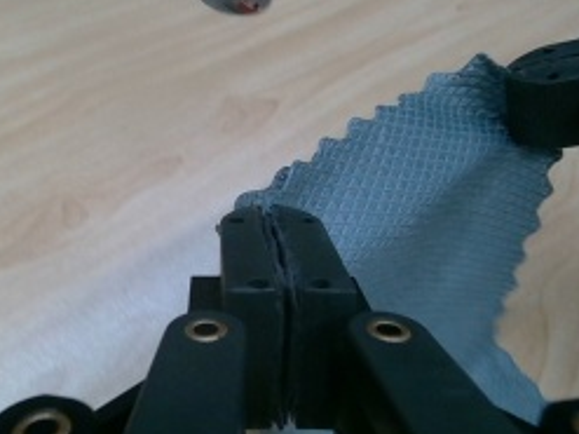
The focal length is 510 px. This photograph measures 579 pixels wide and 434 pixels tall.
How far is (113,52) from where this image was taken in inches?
10.66

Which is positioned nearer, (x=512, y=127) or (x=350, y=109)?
(x=512, y=127)

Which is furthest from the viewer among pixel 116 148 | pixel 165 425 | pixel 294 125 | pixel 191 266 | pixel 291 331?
pixel 294 125

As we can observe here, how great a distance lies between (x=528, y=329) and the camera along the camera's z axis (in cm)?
23.7

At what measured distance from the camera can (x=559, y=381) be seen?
22.7cm

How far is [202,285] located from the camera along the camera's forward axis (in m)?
0.091

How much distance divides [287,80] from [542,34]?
7.88 inches

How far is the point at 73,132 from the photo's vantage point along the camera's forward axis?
0.770 feet

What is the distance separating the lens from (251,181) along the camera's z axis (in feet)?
0.806

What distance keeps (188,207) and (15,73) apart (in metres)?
0.119

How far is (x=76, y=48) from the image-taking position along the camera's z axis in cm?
26.6

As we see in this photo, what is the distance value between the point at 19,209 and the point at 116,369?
0.272 feet

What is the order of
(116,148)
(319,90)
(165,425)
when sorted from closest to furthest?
1. (165,425)
2. (116,148)
3. (319,90)

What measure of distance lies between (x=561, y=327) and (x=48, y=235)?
0.227m

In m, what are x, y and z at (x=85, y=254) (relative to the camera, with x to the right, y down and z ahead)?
(-0.085, 0.016, 0.203)

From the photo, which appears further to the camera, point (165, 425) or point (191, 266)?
point (191, 266)

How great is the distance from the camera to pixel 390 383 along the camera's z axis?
63 mm

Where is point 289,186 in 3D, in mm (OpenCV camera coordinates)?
(-1, -7, 125)

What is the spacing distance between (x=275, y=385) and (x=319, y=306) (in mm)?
15

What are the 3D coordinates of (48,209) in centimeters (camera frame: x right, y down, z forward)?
(-10.5, -0.3, 20.9)

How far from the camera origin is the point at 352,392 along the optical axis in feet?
0.240

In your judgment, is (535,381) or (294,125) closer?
(535,381)

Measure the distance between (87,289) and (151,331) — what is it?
3.1 cm
